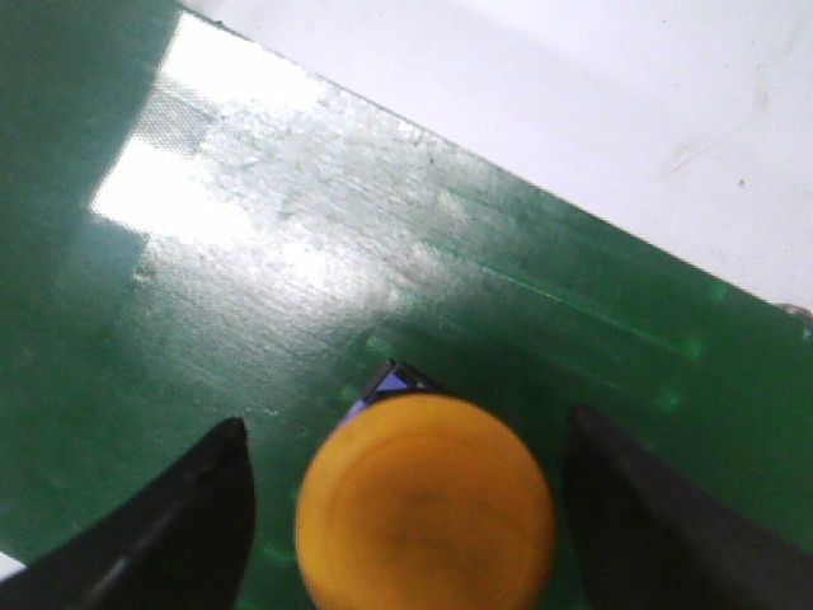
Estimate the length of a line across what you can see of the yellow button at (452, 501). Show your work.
True size ~ 4.1 cm
Endpoints: (299, 501), (550, 501)
Apparent size = 550 - 299 = 251 px
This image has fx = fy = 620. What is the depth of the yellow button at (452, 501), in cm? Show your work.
Distance from the camera = focal length * true size / apparent size = 620 * 4.1 / 251 = 10.1 cm
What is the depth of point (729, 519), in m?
0.08
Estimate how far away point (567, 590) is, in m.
0.16
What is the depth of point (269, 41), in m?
0.24
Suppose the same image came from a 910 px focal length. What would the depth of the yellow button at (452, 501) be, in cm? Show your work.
Distance from the camera = focal length * true size / apparent size = 910 * 4.1 / 251 = 14.9 cm
